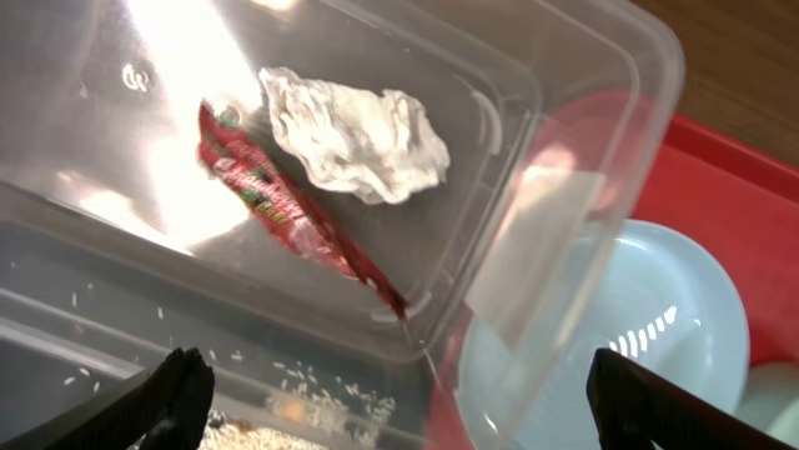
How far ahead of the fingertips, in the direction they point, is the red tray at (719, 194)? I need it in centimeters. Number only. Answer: 17.2
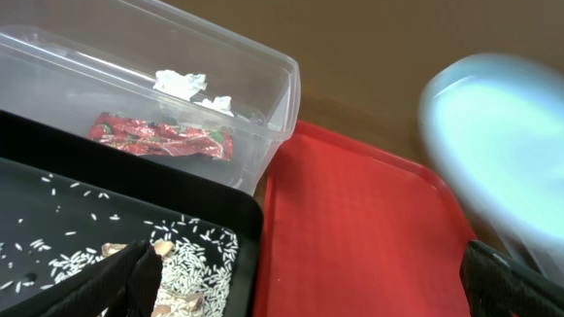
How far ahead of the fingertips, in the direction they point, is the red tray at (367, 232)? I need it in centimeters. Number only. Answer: 21.1
